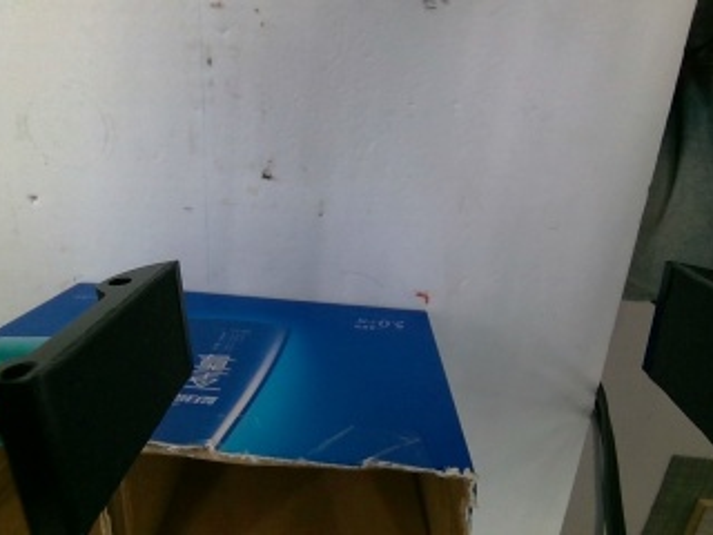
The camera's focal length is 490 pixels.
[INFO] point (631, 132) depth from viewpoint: 30.9 centimeters
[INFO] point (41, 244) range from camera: 33.3 centimeters
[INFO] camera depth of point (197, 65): 29.9 centimeters
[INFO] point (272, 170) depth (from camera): 31.8 centimeters
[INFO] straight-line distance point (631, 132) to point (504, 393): 20.6 centimeters
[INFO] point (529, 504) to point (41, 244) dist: 42.6 centimeters
